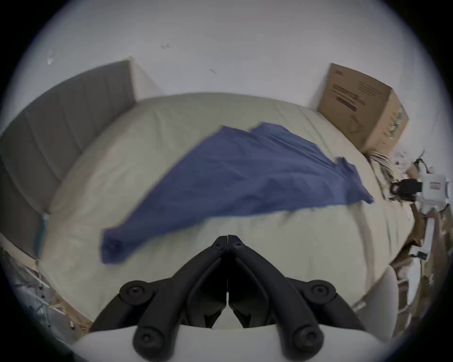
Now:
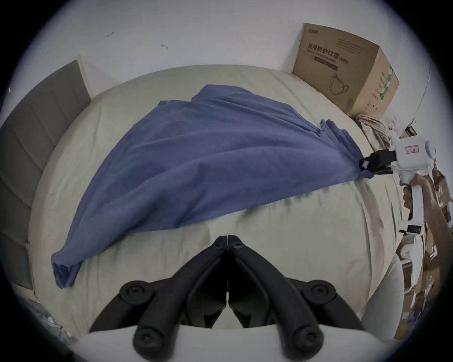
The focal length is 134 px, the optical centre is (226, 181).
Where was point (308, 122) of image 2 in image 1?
[327, 158]
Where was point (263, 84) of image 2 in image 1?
[295, 122]
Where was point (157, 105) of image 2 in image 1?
[220, 128]
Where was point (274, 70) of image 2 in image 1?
[302, 107]
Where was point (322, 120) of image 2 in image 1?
[338, 157]
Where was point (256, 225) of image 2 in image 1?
[297, 219]
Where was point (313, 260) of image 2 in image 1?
[328, 246]
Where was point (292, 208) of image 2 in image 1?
[316, 213]
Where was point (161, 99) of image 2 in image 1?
[220, 123]
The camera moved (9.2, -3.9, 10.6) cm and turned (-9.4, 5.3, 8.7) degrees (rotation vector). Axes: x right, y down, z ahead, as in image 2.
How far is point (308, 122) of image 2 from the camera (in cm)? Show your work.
Match in image 1: (327, 158)
Lens distortion: too large to triangulate
Depth ≈ 30.3 cm
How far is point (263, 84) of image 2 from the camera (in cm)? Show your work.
Match in image 1: (295, 122)
Lens distortion: too large to triangulate
Depth ≈ 44.3 cm
